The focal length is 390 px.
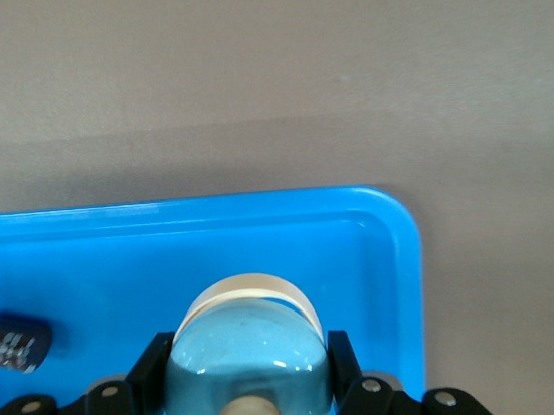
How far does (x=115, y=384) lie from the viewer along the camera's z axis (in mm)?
114

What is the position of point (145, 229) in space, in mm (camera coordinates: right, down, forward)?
(-85, 14, 250)

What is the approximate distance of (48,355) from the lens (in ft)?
0.902

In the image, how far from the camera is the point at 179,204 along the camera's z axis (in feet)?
0.710

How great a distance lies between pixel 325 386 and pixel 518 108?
201 mm

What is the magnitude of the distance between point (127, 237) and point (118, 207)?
0.041m

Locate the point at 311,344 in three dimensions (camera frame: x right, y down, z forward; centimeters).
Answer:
(1.1, 4.5, 12.8)

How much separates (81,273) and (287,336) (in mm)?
193

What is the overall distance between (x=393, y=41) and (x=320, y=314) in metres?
0.174

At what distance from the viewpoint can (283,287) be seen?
147mm

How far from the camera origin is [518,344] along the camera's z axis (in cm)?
25.2

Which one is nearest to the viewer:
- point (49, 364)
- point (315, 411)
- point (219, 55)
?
point (315, 411)

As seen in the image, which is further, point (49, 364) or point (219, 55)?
point (49, 364)

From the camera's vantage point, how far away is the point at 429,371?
25.9 cm

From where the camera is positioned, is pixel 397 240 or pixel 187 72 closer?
pixel 397 240

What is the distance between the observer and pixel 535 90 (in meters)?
0.227

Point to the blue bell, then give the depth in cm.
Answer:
(248, 364), 11.8 cm

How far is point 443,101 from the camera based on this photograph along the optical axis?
231 mm
